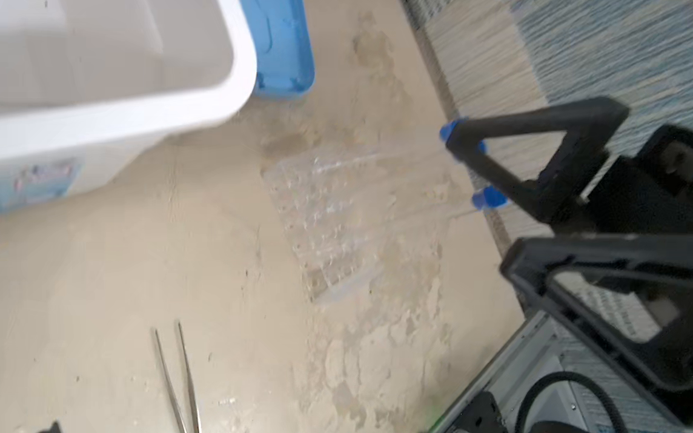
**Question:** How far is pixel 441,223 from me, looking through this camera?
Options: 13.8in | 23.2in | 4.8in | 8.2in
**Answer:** 23.2in

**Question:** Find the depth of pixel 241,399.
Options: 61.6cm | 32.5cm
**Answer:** 32.5cm

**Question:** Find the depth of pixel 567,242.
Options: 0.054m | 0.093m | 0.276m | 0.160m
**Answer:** 0.160m

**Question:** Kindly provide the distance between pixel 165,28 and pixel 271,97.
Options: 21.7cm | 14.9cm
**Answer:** 21.7cm

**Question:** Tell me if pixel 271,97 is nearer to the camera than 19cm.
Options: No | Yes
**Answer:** No

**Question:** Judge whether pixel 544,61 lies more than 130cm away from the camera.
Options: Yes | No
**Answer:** No

